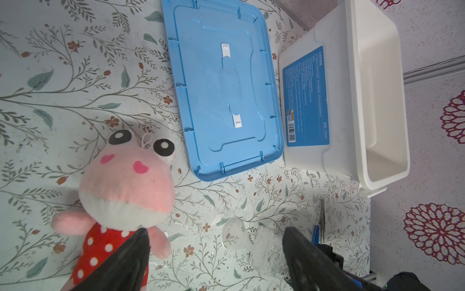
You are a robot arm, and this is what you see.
Question: Sweeping your gaze from the left side of the picture, which of the pink plush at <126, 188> or the blue lid would you notice later?
Answer: the blue lid

Question: With respect to the pink plush, does a rightward slide of the gripper in the camera image move it toward it or away from it?
Answer: away from it

Question: Should a person facing the camera turn right to look at the white bin at <360, 137>?
Answer: no

